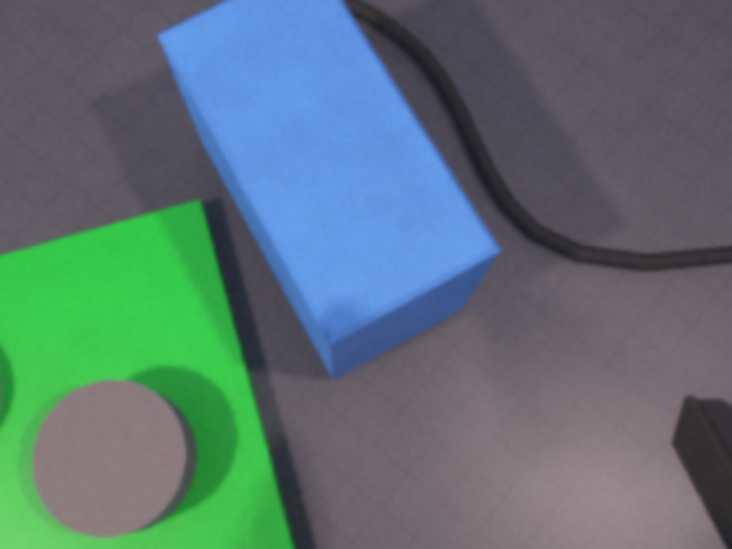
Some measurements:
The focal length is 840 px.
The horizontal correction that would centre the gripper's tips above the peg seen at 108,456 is 62 millimeters.
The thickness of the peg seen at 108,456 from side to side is 43 millimeters.
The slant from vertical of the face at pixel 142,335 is 90 degrees.
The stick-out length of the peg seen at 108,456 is 20 millimeters.
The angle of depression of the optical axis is 76 degrees.
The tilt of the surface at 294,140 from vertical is 90 degrees.
